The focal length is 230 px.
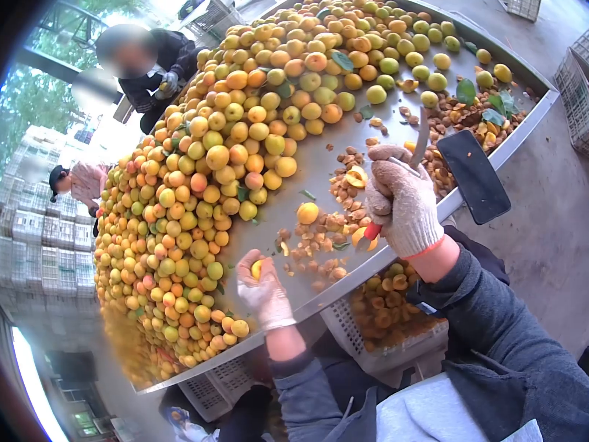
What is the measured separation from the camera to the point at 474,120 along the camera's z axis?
31.1 cm

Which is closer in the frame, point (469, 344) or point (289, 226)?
point (469, 344)

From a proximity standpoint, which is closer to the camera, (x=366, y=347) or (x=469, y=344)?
(x=469, y=344)

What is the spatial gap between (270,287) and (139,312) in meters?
0.609

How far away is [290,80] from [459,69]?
432 millimetres

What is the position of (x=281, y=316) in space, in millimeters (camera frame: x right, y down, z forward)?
(-21, 138, 307)

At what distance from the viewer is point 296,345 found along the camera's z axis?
31.2 cm

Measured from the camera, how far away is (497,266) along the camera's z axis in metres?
0.276

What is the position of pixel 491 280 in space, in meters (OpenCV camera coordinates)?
(0.246, 0.076, 0.197)

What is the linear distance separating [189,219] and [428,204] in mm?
518

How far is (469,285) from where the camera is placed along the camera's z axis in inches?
7.79

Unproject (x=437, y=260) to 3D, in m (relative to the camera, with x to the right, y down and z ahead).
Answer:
(0.155, 0.044, 0.210)

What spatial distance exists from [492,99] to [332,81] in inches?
14.53

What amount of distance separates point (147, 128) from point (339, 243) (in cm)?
108.3

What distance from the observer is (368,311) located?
64.9 cm

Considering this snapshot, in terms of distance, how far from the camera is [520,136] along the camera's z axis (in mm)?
244

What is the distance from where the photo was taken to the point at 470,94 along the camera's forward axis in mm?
304

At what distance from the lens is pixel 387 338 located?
22.33 inches

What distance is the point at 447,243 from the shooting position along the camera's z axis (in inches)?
8.22

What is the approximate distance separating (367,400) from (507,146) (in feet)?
1.800
